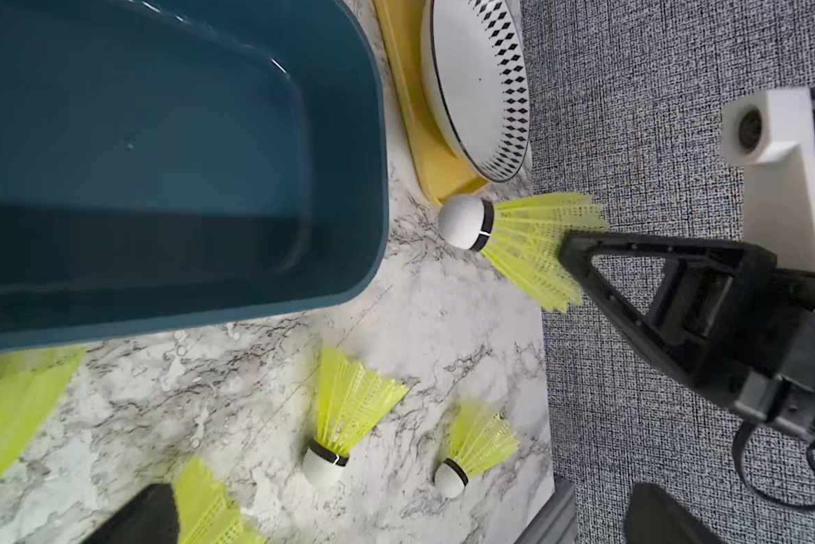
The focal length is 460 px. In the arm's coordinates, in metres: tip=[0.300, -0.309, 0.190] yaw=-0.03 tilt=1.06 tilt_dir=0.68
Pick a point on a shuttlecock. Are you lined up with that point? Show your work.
Shuttlecock: at (358, 396)
Where the gripper would land, going straight down: (62, 402)
Error right in the image ≈ 0.142 m
Error up in the image ≈ -0.013 m
Image right, in the arm's axes = (cos(yaw), sin(yaw)) = (cos(-0.03), sin(-0.03)) = (1.000, -0.030)
Image up, in the arm's axes = (-sin(yaw), cos(yaw)) = (0.030, 1.000)
Move = error right * image right + error up * image up = 0.142 * (1.000, -0.030) + (-0.013) * (0.030, 1.000) = (0.142, -0.017) m
Goal = tip + move = (0.300, -0.309) + (0.142, -0.017) = (0.442, -0.326) m
Length of the move = sqrt(0.142^2 + (-0.017)^2) = 0.143 m
Lined up (within 0.02 m)? 0.143 >= 0.02, so no
